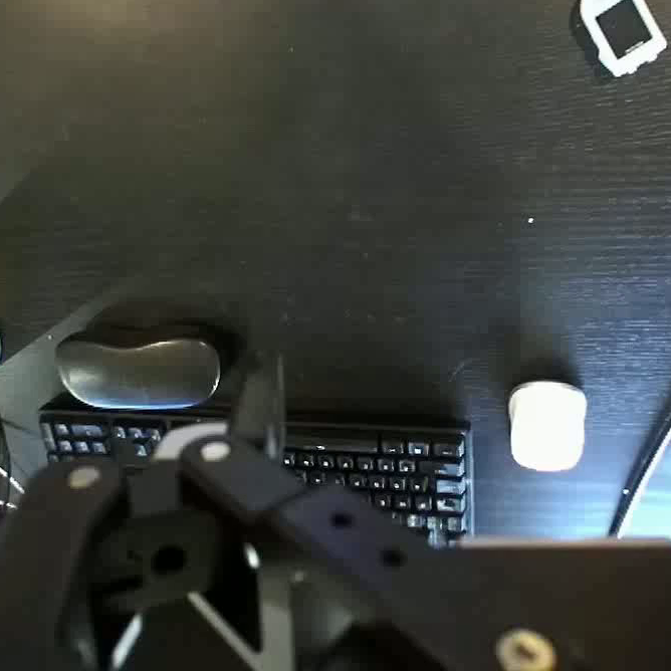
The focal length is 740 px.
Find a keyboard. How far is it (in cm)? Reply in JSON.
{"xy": [399, 461], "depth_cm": 67.2}
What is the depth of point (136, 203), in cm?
64.5
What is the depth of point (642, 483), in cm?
66.5
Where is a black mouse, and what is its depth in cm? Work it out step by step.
Position in the image: (127, 368)
Opposite edges: (138, 330), (139, 409)
Span in the image = √((139 − 138)² + (409 − 330)²) = 79 px
Physical span ≈ 7.5 cm
Depth = focal length × physical span / span in the image = 740 × 7.5 / 79 = 70.3 cm
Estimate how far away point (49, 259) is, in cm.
69.2
